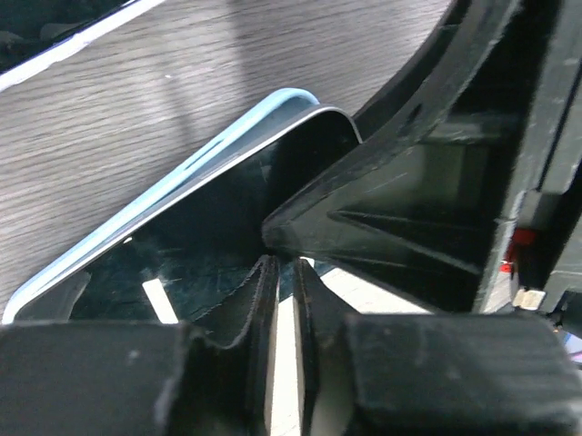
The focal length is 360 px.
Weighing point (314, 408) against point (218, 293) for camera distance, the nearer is point (314, 408).
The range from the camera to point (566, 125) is 0.06 m.
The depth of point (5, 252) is 0.13 m.
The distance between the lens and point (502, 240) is 0.09 m.
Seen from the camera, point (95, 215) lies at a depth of 0.14 m.
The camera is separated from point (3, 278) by 0.13 m.
